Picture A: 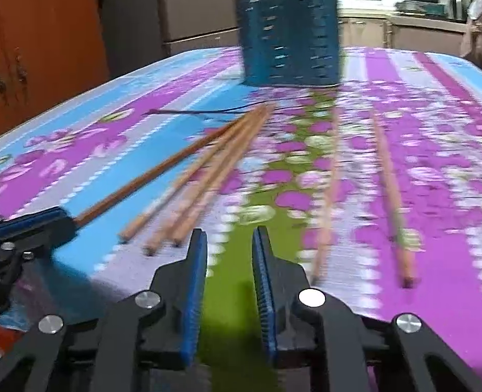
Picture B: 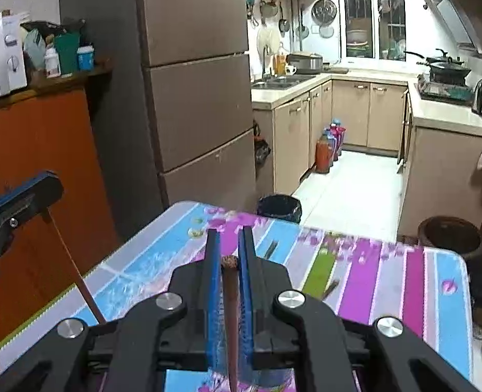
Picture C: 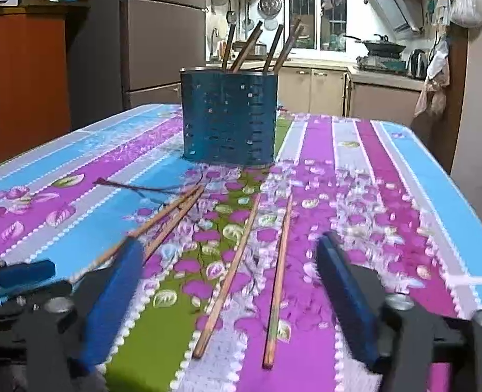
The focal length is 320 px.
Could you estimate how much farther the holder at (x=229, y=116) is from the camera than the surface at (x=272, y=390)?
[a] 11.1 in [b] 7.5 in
a
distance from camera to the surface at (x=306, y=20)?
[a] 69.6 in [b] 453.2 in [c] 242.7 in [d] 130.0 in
d
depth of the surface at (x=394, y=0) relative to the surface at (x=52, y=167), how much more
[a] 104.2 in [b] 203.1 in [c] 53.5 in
c
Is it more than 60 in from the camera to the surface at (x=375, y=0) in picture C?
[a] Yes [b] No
a
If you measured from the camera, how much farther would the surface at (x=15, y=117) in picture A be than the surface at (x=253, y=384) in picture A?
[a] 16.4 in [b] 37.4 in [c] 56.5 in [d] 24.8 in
d
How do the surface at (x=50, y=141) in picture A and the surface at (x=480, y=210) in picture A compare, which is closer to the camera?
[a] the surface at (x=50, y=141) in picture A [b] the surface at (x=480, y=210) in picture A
b
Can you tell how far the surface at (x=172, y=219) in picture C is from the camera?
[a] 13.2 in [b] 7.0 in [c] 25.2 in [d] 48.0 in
a
